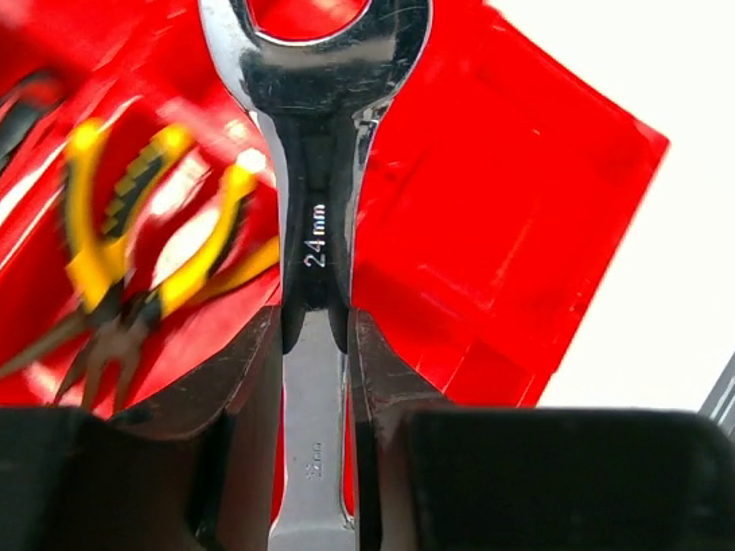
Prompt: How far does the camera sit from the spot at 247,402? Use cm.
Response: 9.0 cm

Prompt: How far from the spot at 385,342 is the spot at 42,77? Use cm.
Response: 22.6 cm

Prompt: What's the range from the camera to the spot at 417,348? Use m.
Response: 0.321 m

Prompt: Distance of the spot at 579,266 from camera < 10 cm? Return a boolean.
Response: false

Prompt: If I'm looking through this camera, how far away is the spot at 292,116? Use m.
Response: 0.109 m

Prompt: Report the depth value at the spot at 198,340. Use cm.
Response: 29.2 cm

